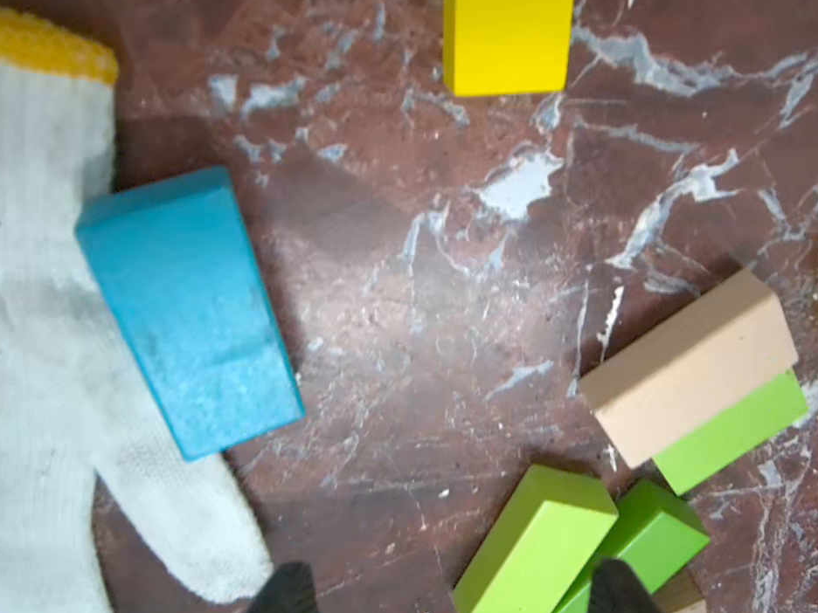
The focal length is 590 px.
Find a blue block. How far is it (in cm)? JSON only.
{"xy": [168, 249], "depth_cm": 11.9}
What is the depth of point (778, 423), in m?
0.190
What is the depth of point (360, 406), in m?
0.168
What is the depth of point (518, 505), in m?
0.189
